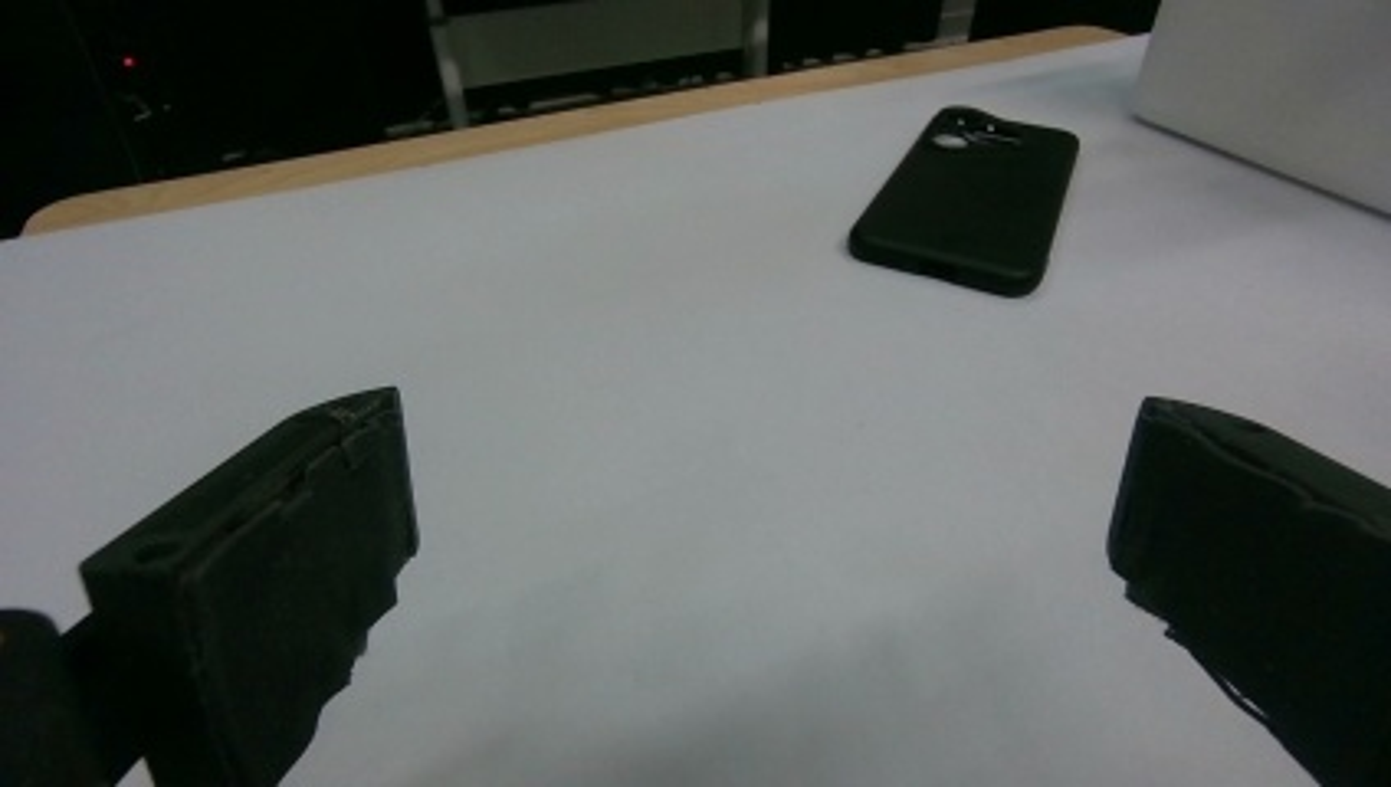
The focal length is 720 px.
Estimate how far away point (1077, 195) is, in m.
0.342
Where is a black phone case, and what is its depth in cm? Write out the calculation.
Location: (959, 221)
Opposite edges: (891, 178), (1057, 219)
Size in the image = √((1057 - 891)² + (219 - 178)²) = 171 px
Real size ≈ 7.3 cm
Depth = focal length · real size / size in the image = 720 · 7.3 / 171 = 30.7 cm
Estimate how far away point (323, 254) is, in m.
0.306
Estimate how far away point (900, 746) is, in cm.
15.0
